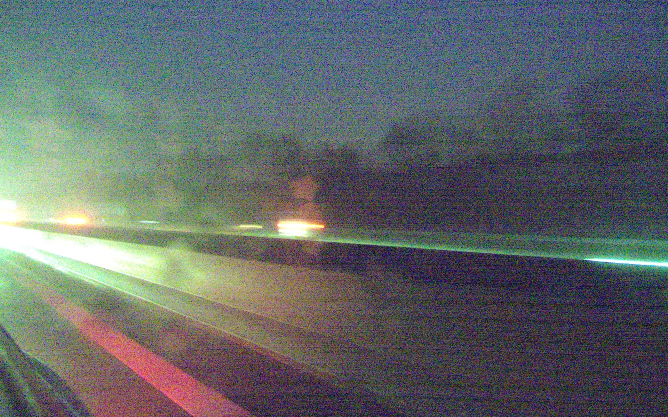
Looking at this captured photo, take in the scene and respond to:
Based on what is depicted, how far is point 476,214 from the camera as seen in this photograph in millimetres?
29905

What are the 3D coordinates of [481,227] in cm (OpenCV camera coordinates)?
(1213, 159, 2761)

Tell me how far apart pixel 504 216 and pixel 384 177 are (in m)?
16.7

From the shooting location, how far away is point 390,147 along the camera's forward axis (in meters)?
42.7

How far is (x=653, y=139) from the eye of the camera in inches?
1124

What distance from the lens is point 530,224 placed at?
26.2 metres

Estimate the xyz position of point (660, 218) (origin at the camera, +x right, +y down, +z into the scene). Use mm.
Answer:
(20813, 670, 21747)

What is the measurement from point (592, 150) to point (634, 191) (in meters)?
4.68

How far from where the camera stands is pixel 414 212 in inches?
1380

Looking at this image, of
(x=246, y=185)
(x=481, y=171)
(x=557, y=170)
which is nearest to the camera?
(x=557, y=170)

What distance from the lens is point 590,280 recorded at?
140 inches

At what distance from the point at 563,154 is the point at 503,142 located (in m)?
4.83

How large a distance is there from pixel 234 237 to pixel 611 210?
27314 millimetres

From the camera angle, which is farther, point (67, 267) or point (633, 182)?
point (633, 182)

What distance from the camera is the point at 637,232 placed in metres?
21.4

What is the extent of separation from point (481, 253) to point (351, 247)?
2.02m

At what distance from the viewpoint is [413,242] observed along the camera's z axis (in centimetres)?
489

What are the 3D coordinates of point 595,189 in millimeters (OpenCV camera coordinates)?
(18247, -1164, 23760)

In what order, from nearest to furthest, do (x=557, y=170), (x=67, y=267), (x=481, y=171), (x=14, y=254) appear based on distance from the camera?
(x=67, y=267), (x=14, y=254), (x=557, y=170), (x=481, y=171)

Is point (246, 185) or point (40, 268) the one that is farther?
point (246, 185)

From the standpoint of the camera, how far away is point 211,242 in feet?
27.6

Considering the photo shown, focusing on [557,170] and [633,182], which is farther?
[557,170]

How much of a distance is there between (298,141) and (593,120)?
133 ft
